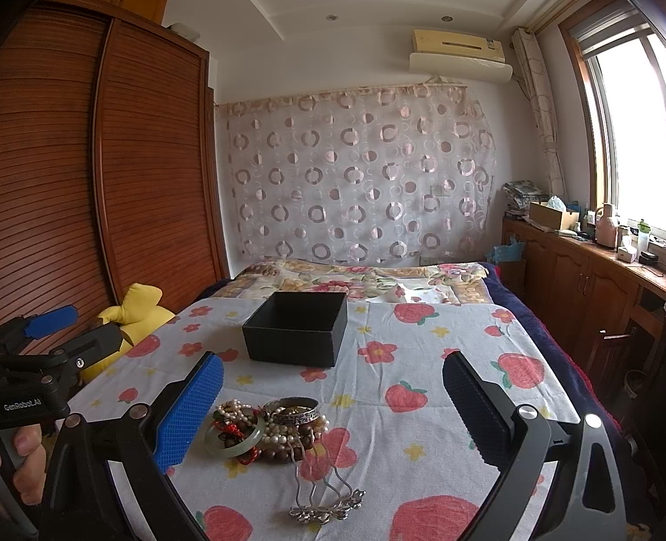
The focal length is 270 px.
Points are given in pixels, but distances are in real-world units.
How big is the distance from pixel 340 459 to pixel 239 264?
8.028ft

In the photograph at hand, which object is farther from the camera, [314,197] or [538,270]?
[314,197]

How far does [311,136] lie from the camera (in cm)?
202.8

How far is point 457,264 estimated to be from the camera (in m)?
1.421

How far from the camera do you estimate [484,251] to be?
206.8 cm

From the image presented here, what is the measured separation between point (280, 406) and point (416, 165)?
2.098 metres

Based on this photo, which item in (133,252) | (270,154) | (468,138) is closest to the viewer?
(133,252)

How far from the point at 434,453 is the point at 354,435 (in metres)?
0.082

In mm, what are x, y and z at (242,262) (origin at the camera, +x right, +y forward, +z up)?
(-851, 2466, 78)

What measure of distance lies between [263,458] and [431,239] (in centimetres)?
216.8

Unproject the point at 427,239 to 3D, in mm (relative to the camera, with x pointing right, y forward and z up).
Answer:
(779, 2147, 258)

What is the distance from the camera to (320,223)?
225.3 cm

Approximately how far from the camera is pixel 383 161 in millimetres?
2010

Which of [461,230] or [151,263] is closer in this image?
[151,263]

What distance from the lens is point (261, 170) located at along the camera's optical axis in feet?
7.138

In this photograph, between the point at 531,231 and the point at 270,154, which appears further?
the point at 270,154

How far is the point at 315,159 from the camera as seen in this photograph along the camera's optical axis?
2085mm

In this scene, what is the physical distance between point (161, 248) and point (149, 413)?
118.0cm

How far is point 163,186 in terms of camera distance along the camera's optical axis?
0.985 m

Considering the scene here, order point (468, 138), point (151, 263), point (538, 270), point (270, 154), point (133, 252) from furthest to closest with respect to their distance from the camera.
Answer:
point (270, 154) → point (468, 138) → point (538, 270) → point (151, 263) → point (133, 252)

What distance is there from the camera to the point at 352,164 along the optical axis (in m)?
2.056

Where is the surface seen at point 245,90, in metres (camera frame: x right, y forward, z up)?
(-0.789, 1.968, 1.636)

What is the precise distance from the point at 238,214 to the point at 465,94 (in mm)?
2256
